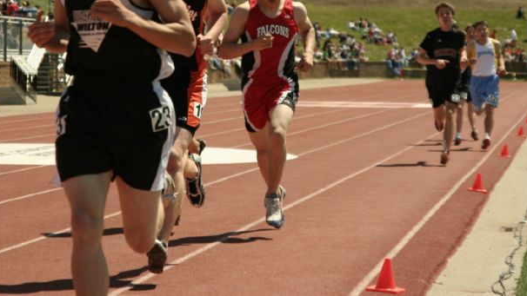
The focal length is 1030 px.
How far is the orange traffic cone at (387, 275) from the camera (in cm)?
615.6
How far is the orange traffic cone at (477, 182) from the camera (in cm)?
1133.6
